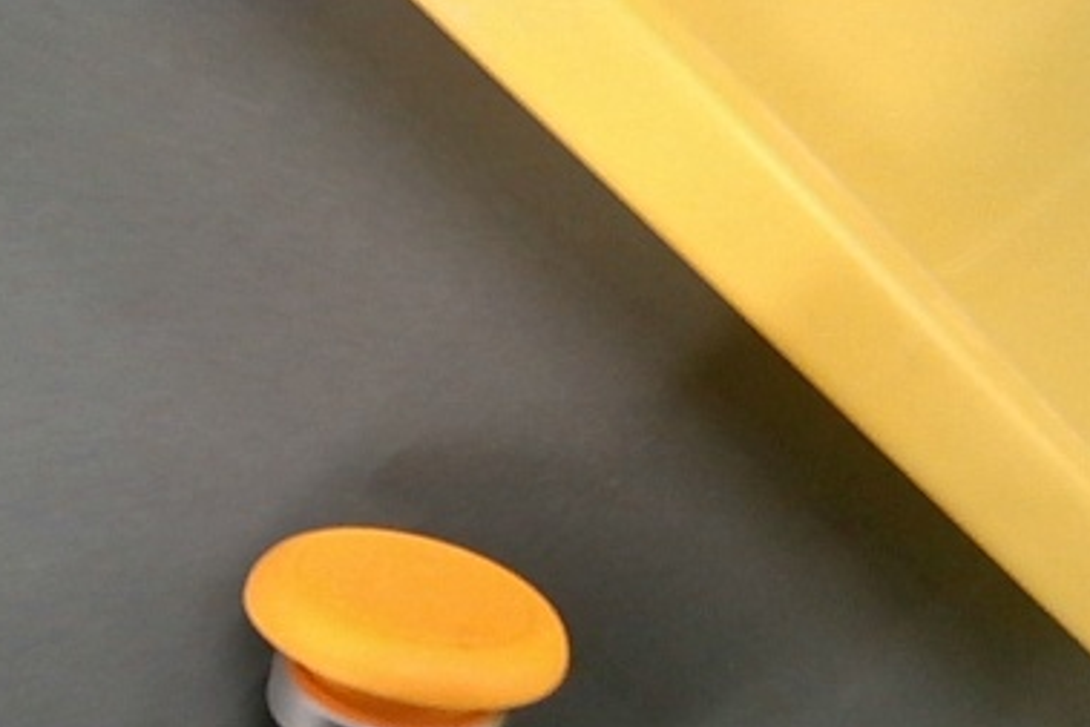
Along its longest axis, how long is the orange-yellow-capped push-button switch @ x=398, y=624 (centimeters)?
about 3.9 cm

